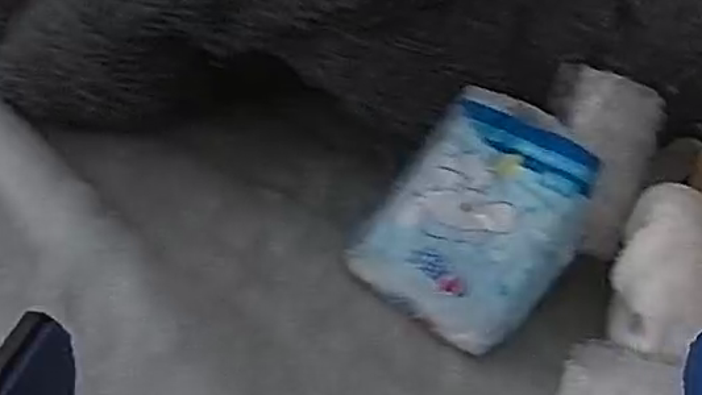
Can you tell me if the blue-and-white tissue pack @ [480, 225] is too wide for a gripper that opens to 4.4 centimetres? (yes/no)

yes

Holding the camera still, in which sideways direction must the blue-and-white tissue pack @ [480, 225] be moved to be centred in the image?

left

